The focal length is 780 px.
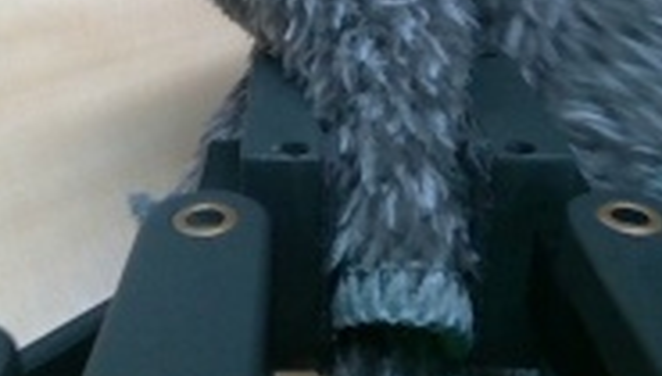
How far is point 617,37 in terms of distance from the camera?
4.68 inches

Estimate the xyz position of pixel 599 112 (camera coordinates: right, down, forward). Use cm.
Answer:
(4.1, -1.2, 11.8)

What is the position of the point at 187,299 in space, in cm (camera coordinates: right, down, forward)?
(-1.2, 0.9, 6.6)

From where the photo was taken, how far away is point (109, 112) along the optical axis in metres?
0.21

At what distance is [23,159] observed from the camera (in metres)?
0.20

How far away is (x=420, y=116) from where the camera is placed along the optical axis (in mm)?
88

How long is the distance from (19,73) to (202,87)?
0.168ft

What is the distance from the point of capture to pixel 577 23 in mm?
120

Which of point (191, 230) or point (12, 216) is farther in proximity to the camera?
point (12, 216)

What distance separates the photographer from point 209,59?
22.2 cm

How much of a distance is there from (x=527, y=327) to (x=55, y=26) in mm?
181

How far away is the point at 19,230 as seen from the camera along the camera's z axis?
0.639ft

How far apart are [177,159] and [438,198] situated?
132 millimetres

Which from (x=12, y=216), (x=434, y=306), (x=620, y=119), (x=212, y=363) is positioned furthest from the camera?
(x=12, y=216)

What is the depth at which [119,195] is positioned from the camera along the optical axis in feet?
0.66

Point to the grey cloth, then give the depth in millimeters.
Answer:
(409, 44), 90 millimeters

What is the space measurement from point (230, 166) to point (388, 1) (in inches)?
1.08

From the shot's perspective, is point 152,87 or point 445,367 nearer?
point 445,367
